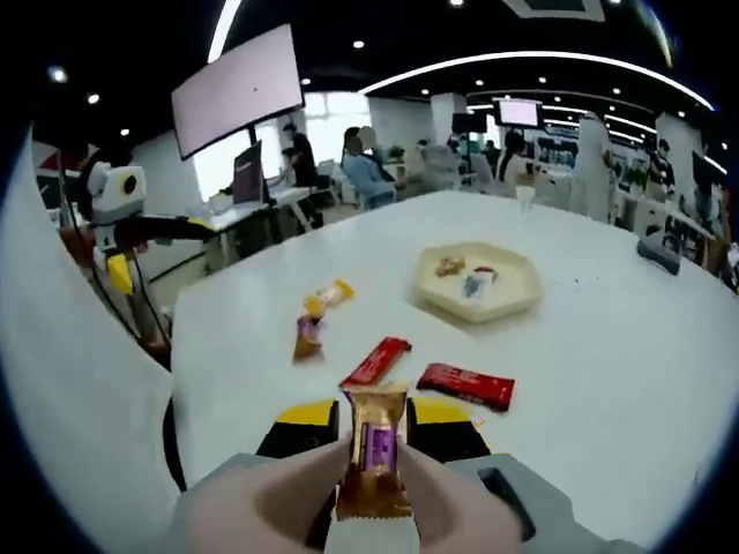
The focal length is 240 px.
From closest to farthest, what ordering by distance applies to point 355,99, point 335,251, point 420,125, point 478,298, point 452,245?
point 478,298 → point 452,245 → point 335,251 → point 355,99 → point 420,125

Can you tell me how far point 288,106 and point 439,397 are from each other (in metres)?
0.841

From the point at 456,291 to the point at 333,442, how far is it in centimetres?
31.6

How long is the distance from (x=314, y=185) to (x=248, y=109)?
1.892 m

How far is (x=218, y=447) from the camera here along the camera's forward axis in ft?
0.567

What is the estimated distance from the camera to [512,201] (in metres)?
0.836

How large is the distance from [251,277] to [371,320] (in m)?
0.344

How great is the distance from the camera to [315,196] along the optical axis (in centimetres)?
236.8

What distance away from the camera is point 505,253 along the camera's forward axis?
0.392m

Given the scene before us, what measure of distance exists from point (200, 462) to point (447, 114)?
21.312ft

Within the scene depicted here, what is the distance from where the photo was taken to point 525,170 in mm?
1821

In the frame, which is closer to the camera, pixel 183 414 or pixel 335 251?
pixel 183 414

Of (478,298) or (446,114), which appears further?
(446,114)

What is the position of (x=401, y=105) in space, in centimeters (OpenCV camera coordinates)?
(67.1, -442.0, 477.3)

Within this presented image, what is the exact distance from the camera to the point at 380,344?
0.272 meters

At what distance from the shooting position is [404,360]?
262mm

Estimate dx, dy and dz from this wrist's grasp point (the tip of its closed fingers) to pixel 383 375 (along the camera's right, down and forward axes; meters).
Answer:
(-0.001, 0.039, 0.118)

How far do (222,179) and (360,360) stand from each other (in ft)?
14.655

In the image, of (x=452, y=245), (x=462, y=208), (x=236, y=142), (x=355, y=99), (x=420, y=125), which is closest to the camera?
(x=452, y=245)

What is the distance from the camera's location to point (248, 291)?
46.1 centimetres

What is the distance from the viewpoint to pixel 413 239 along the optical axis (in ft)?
1.861

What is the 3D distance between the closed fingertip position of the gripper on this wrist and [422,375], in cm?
12.4

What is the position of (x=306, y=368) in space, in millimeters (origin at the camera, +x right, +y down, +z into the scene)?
(-79, 97, 267)

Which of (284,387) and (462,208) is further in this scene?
(462,208)

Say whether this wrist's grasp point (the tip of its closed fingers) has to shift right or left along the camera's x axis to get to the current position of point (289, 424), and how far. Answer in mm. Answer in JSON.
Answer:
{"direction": "left", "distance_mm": 43}

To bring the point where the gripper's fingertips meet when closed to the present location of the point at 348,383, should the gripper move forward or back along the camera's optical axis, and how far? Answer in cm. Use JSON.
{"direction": "forward", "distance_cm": 10.7}

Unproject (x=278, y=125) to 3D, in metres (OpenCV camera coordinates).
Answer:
(-1.816, -3.080, 3.684)
